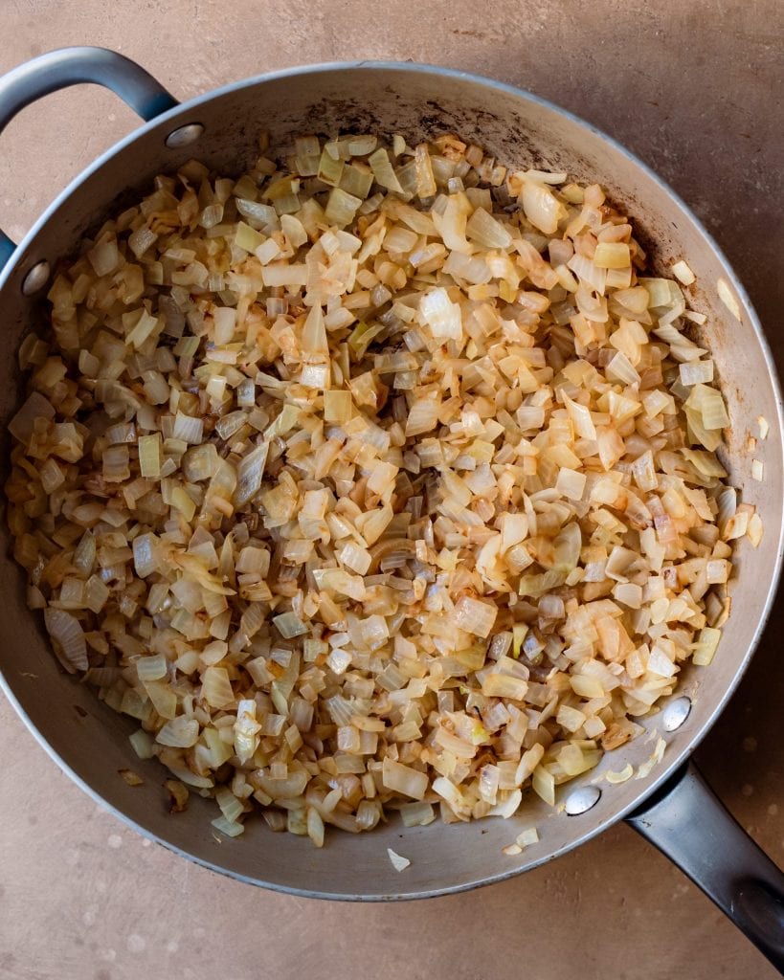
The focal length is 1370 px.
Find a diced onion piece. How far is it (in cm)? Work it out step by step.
Location: (67, 638)
Opposite edges: (50, 606), (82, 669)
Apparent size = √((82 - 50)² + (669 - 606)²) = 71 px
True size ≈ 2.5 cm
Depth = focal length × true size / apparent size = 1370 × 2.5 / 71 = 48.2 cm
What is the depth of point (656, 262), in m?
0.48
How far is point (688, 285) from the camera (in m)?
0.47
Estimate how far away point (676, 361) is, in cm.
48.6
